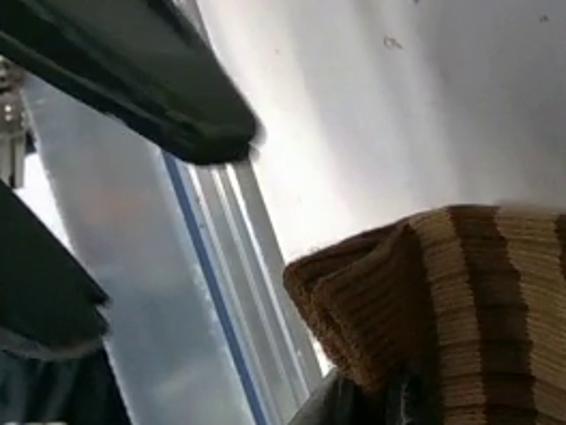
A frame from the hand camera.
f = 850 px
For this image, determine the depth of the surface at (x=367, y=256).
Approx. 141 millimeters
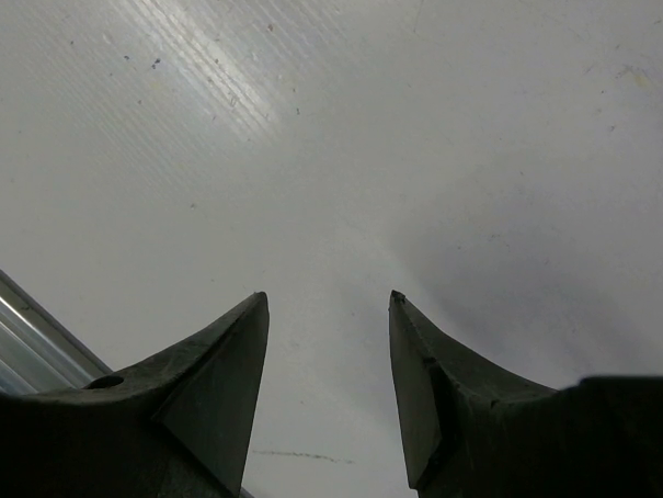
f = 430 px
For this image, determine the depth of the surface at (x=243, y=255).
Approx. 247 millimeters
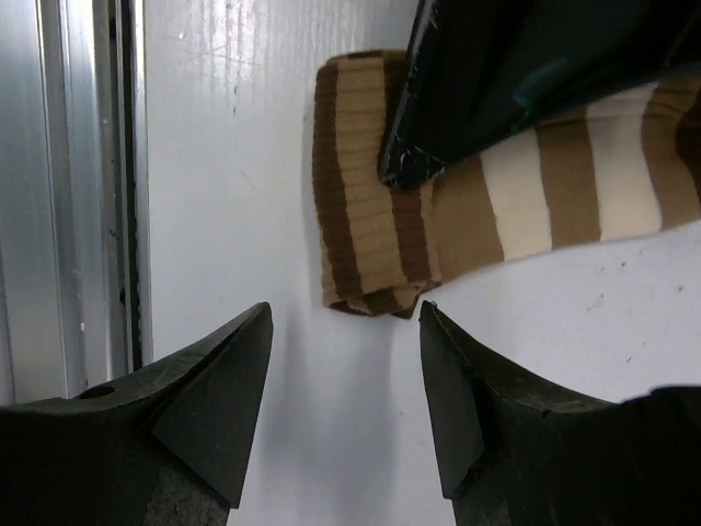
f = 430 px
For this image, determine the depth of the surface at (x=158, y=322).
Approx. 181 millimeters
